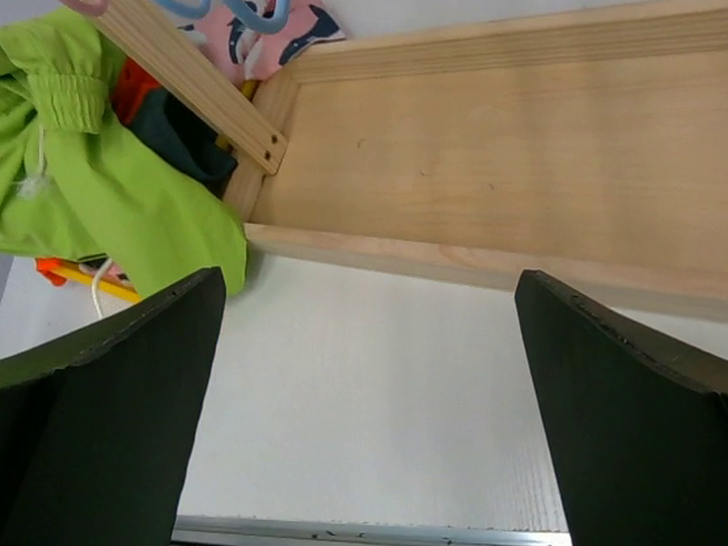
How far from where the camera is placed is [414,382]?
13.64 inches

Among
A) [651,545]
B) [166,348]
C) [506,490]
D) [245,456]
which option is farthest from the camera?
[245,456]

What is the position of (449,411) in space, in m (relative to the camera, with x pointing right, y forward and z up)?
(0.055, 0.328, -0.089)

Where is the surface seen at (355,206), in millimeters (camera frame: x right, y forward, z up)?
(-7, 414, 54)

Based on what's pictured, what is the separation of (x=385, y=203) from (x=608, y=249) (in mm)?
167

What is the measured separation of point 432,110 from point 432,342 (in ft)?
0.61

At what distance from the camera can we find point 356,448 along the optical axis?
0.35 metres

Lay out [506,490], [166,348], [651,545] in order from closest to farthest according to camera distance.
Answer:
1. [651,545]
2. [166,348]
3. [506,490]

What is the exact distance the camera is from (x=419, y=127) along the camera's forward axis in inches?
16.14

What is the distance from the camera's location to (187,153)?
39.4 centimetres

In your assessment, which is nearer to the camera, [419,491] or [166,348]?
[166,348]

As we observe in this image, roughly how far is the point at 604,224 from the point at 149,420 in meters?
0.29

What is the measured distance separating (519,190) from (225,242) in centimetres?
22.4

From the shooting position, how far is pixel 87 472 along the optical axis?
0.09 m

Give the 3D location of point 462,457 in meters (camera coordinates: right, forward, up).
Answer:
(0.061, 0.314, -0.113)

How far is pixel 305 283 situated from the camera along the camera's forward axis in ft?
1.36

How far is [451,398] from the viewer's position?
0.33 m

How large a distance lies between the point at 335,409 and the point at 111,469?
0.28 metres

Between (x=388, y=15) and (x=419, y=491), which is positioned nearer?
(x=419, y=491)

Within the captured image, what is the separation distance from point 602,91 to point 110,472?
0.37m

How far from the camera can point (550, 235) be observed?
33.1cm

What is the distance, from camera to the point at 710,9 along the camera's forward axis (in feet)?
0.97

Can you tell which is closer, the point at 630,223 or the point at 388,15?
the point at 630,223
